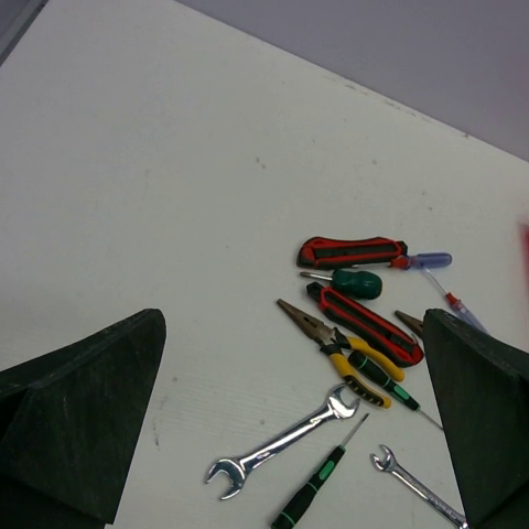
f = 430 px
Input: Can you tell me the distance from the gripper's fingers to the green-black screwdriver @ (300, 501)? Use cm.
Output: 29.9 cm.
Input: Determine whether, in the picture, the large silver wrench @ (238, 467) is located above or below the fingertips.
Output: Below.
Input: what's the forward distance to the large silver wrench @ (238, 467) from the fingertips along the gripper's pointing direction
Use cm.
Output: 2.3 cm.
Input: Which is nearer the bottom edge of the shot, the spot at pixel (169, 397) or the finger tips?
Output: The spot at pixel (169, 397).
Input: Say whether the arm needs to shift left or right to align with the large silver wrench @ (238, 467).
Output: Left.
